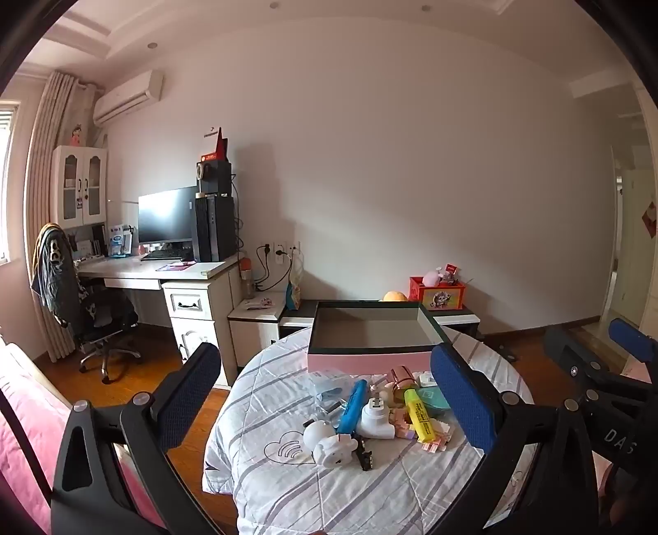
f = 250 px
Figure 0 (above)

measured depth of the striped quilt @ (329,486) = 21.9 centimetres
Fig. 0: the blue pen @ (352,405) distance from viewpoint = 32.4 centimetres
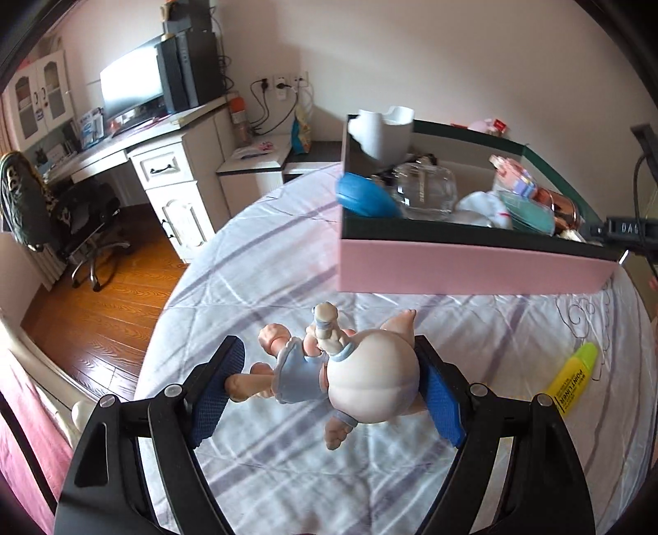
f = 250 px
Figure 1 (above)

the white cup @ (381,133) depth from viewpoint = 18.8 centimetres
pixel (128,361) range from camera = 83.4 centimetres
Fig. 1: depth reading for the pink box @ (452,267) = 14.4 centimetres
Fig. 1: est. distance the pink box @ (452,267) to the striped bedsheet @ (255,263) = 13.8 centimetres
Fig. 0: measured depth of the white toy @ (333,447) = 24.4 centimetres
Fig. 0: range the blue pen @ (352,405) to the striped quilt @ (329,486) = 12.7 centimetres
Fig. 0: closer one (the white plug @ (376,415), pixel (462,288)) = The white plug @ (376,415)
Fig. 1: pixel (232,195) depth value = 106.6 centimetres
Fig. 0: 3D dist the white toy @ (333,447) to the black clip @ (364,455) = 5.3 centimetres
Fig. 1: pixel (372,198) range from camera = 12.5 centimetres
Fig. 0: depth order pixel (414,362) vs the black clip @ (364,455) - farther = Pixel (414,362)
